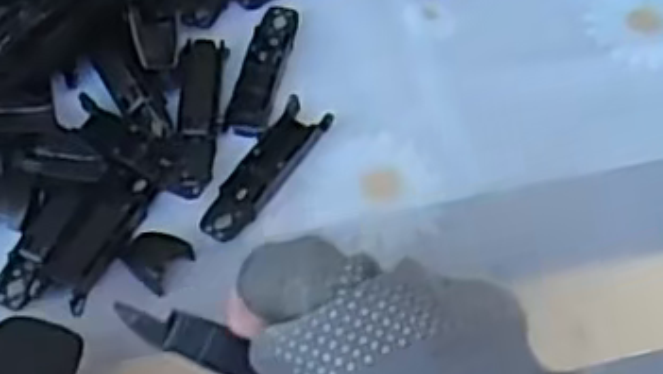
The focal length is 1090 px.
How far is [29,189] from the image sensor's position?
377mm

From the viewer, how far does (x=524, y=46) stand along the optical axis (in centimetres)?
44.0

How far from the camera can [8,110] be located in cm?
38.9

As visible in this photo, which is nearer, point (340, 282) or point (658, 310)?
point (340, 282)

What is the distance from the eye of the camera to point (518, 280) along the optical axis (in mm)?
381

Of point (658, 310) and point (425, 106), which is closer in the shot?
point (658, 310)

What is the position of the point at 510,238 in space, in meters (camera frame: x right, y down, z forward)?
(0.063, 0.018, 0.389)

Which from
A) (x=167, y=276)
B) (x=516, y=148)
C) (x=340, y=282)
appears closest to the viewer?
(x=340, y=282)

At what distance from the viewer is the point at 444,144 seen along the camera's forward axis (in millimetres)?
409

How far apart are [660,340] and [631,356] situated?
1.4cm

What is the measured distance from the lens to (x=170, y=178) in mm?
383

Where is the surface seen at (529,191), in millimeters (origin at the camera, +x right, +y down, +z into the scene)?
(71, 2, 400)

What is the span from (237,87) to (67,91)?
6.5 centimetres

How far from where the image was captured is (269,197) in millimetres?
388

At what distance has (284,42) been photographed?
16.89 inches

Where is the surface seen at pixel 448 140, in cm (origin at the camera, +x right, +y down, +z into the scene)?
(4.3, -1.7, 41.0)

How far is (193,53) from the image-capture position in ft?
1.363

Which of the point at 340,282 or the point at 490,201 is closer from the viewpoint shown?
the point at 340,282

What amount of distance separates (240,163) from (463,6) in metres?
0.122

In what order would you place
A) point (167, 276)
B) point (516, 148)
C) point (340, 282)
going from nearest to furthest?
point (340, 282) → point (167, 276) → point (516, 148)

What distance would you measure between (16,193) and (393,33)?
0.532ft

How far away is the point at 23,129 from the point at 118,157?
0.119 feet
